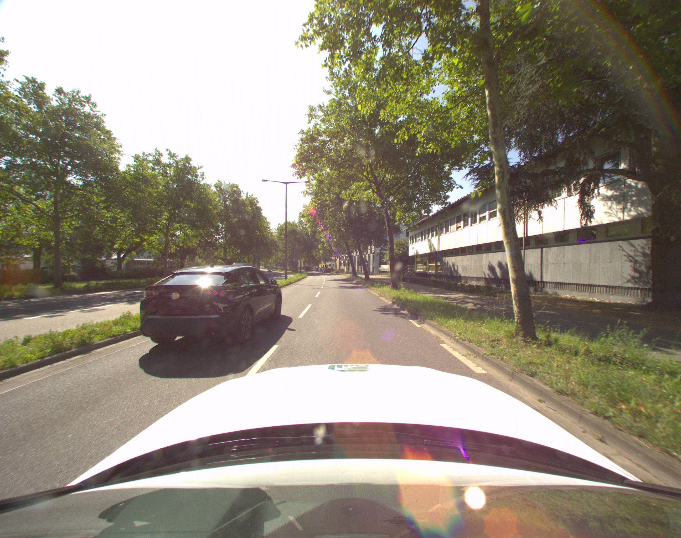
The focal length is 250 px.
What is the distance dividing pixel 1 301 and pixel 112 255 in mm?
34701

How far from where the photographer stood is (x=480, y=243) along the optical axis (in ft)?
76.2

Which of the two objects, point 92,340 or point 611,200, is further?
point 611,200

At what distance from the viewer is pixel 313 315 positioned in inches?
335

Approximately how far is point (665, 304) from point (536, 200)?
17.6 ft

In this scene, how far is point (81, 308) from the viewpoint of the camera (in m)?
10.1

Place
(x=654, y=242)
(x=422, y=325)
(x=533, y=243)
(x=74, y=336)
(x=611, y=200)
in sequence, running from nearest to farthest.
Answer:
(x=74, y=336) → (x=422, y=325) → (x=654, y=242) → (x=611, y=200) → (x=533, y=243)

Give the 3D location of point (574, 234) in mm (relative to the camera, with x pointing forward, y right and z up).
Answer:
(14684, 13207, 1859)

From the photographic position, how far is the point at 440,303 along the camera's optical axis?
10016 millimetres

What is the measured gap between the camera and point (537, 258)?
17.3 metres

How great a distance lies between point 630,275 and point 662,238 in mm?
6703

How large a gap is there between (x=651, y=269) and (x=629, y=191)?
5081mm

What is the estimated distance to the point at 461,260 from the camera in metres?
27.8

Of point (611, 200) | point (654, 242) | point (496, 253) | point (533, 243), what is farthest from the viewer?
point (496, 253)

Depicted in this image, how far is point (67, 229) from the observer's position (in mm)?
20619

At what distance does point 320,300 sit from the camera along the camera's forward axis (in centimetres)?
1250

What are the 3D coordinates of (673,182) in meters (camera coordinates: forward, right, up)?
(8.28, 10.66, 2.72)

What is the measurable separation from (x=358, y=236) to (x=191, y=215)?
18316mm

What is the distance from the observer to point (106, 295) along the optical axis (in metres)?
15.5

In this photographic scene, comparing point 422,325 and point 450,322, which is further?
point 422,325

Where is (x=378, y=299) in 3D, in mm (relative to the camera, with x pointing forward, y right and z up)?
(12892, 1670, -1619)

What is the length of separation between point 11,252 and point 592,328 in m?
41.3

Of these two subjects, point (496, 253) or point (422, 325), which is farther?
point (496, 253)
